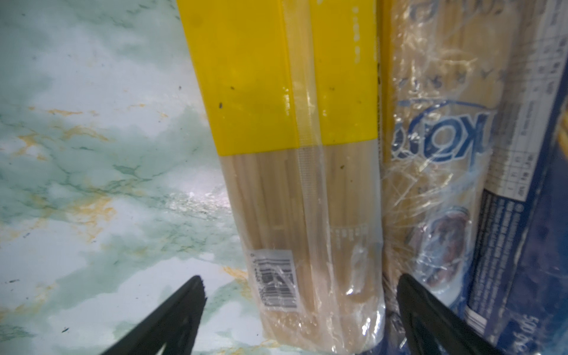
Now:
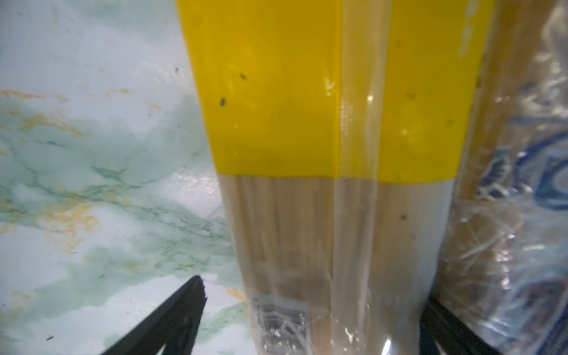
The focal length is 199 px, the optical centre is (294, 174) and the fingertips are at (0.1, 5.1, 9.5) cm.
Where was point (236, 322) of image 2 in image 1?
[232, 299]
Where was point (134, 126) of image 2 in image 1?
[148, 131]
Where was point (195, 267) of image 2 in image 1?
[195, 248]
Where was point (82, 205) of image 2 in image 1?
[103, 198]
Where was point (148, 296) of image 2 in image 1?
[155, 279]
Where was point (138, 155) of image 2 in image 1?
[150, 153]
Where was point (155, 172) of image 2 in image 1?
[163, 166]
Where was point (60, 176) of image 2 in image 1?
[88, 174]
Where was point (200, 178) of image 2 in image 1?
[198, 169]
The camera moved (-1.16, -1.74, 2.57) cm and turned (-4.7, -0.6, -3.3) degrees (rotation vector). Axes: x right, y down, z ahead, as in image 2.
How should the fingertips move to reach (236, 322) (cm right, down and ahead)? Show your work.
Same point in image 1: (232, 299)
Lens distortion: small
With the camera's turn undone = (232, 299) rotated by (4.7, 0.6, 3.3) degrees = (231, 273)
Parallax in y = 273 - 322 = -49 px
Pixels from centre = 273 - 174 = 99 px
Depth = (focal length * move down - pixels from centre * move ahead) / parallax = (199 * (-1.74) - 99 * 2.57) / (-49) = (-346.26 - 254.43) / (-49) = -600.69 / (-49) = 12.3 cm
Right of the camera ≈ -3.6 cm
Down from the camera ≈ 8.6 cm
Offset = (right, down, depth) - fingertips = (-3.6, 8.6, 12.3) - (0.1, 5.1, 9.5) = (-3.7, 3.5, 2.8) cm
Between the fingers? no
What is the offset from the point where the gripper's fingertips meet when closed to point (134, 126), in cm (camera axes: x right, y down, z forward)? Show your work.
Same point in image 1: (148, 131)
Lens distortion: small
With the camera's turn undone = (148, 131) rotated by (4.7, 0.6, 3.3) degrees = (151, 105)
Parallax in y = 105 - 126 = -21 px
Pixels from centre = 105 - 174 = -69 px
Depth = (focal length * move down - pixels from centre * move ahead) / parallax = (199 * (-1.74) - (-69) * 2.57) / (-21) = (-346.26 - (-177.33)) / (-21) = -168.93 / (-21) = 8.0 cm
Right of the camera = (x - centre x) * depth / focal length = (134 - 294) * 8.0 / 199 = -6.4 cm
Down from the camera = (y - centre y) * depth / focal length = (126 - 174) * 8.0 / 199 = -1.9 cm
Offset = (right, down, depth) - fingertips = (-6.4, -1.9, 8.0) - (0.1, 5.1, 9.5) = (-6.5, -7.0, -1.5) cm
Between the fingers? no
